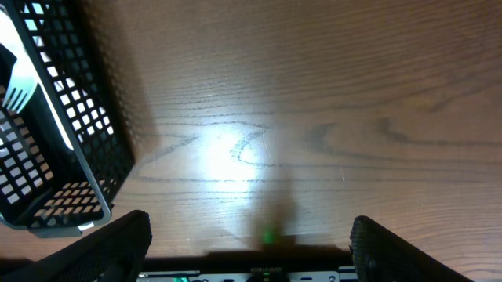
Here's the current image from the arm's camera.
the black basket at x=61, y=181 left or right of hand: left
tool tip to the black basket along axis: 20.1 cm
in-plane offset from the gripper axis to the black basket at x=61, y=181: 24.3 cm to the left / 11.3 cm down
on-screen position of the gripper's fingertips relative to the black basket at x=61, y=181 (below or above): below
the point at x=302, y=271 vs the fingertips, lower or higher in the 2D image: lower
